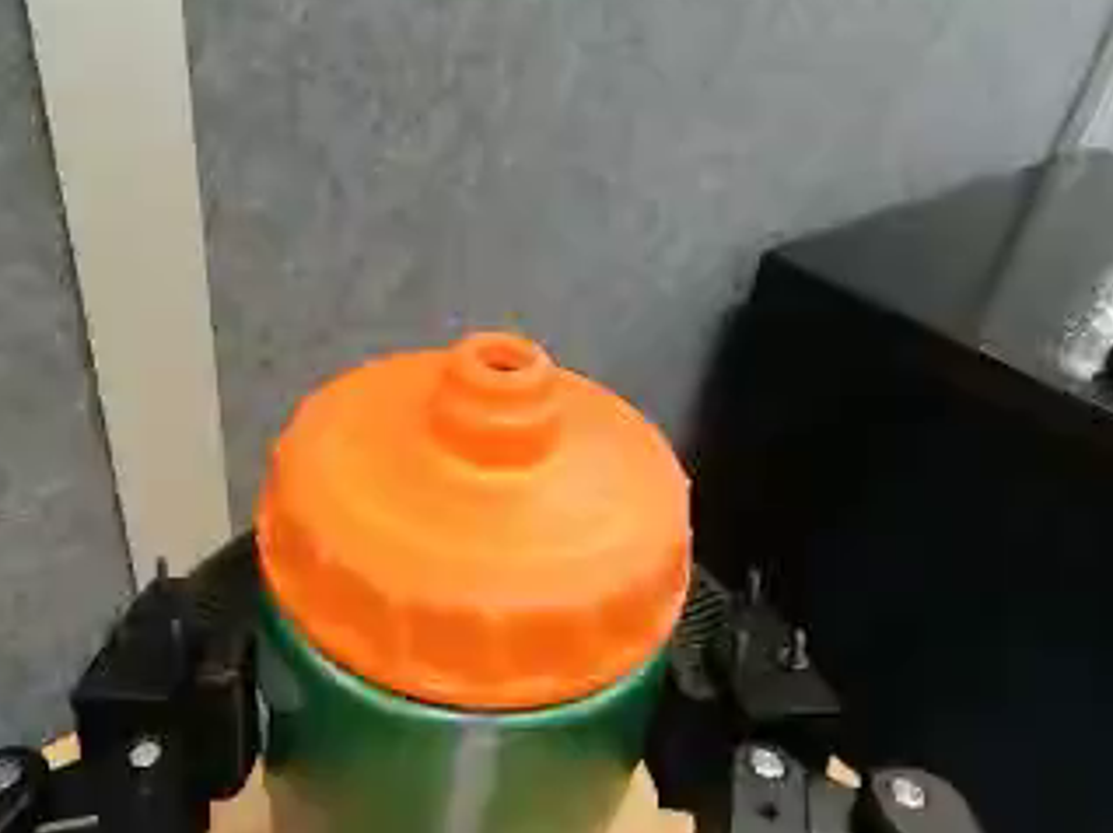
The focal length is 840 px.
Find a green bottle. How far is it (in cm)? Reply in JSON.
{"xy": [470, 509], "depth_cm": 10.8}
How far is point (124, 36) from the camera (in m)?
0.229
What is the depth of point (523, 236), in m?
0.367
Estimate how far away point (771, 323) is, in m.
0.488
